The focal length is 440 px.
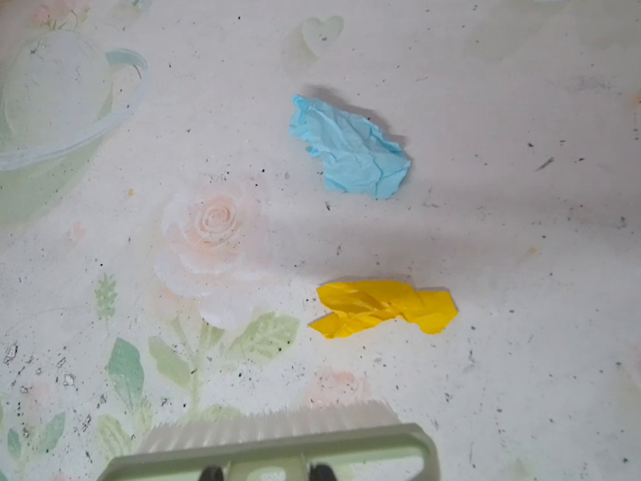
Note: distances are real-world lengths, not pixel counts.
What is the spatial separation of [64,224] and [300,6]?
267 mm

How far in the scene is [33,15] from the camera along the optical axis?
43.2 cm

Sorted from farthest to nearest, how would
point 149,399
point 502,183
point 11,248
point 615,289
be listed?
1. point 11,248
2. point 149,399
3. point 502,183
4. point 615,289

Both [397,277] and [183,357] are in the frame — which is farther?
[183,357]

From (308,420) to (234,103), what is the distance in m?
0.282

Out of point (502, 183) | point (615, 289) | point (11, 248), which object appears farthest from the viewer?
point (11, 248)

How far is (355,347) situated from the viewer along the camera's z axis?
0.284 m

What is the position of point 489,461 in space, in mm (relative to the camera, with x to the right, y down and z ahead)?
(91, 115, 254)

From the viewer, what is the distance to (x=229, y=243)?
32.0cm

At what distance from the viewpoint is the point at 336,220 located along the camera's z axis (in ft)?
1.001

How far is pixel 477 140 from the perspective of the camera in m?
0.295

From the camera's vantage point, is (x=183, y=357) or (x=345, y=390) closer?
(x=345, y=390)

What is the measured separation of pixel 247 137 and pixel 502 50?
0.184 metres

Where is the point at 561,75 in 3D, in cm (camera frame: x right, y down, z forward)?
(14.6, -9.6, 29.1)

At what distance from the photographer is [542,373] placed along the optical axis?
0.848 ft

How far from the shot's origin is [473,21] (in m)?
0.313

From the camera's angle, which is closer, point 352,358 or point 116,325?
point 352,358

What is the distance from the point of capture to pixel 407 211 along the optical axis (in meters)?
0.295

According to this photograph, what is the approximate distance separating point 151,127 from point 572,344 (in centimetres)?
33.5

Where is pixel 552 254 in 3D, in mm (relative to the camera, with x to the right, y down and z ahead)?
(131, 8, 270)

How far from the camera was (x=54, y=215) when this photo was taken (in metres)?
0.366

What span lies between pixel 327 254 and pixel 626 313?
16.8 centimetres

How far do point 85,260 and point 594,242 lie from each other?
1.191ft
